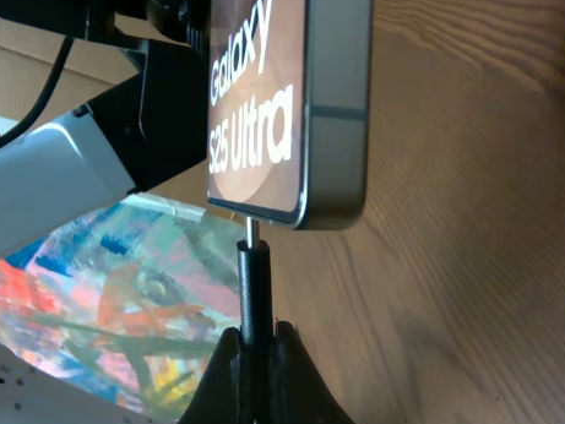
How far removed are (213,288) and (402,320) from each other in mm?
674

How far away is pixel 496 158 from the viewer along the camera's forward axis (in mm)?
329

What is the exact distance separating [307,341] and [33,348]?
869 millimetres

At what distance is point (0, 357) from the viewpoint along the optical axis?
0.892 feet

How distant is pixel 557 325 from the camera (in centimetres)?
25.7

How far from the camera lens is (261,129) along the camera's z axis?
70 mm

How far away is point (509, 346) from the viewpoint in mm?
280

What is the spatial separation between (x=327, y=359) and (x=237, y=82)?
43.7cm

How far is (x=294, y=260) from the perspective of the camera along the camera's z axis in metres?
0.623

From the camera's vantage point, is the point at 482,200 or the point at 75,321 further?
the point at 75,321

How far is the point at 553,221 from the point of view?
10.87 inches

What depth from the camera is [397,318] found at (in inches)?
15.10

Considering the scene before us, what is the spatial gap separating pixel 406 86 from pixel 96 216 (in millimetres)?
675

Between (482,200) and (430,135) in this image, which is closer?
(482,200)

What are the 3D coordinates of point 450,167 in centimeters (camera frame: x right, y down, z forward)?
(15.0, -4.0, 37.2)

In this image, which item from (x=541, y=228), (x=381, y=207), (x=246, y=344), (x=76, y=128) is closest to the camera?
(x=246, y=344)

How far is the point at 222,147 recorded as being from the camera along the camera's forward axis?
101 millimetres

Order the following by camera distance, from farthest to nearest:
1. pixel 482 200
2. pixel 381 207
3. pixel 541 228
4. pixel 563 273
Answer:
pixel 381 207, pixel 482 200, pixel 541 228, pixel 563 273

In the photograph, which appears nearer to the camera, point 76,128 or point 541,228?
point 76,128

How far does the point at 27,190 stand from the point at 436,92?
379mm

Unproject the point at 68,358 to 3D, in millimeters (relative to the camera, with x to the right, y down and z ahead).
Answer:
(-587, 402, 1037)

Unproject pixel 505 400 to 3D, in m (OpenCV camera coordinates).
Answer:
(0.145, 0.123, 0.272)

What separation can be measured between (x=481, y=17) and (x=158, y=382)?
115.6 centimetres
